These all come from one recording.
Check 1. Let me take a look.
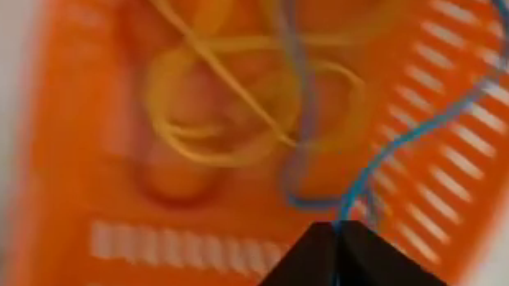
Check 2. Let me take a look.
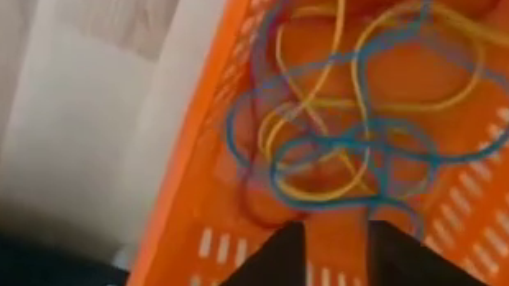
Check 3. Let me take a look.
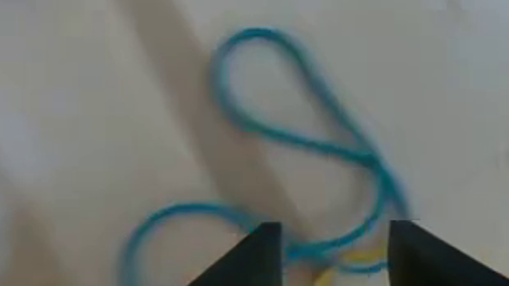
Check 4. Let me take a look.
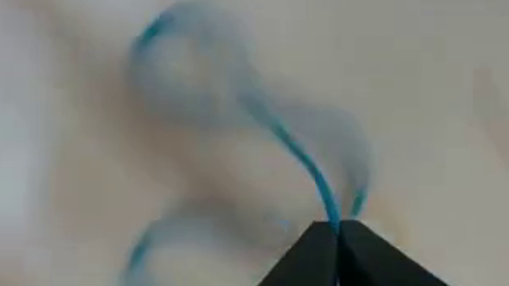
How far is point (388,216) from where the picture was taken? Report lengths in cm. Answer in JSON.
{"value_cm": 14.8}
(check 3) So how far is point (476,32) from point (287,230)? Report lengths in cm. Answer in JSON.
{"value_cm": 8.3}
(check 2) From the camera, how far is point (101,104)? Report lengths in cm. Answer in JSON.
{"value_cm": 19.5}
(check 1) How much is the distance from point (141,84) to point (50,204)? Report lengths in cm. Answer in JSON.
{"value_cm": 5.0}
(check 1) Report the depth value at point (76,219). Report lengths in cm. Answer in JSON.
{"value_cm": 15.4}
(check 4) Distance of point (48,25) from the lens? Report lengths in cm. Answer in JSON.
{"value_cm": 13.4}
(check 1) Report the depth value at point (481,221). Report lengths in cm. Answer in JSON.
{"value_cm": 13.5}
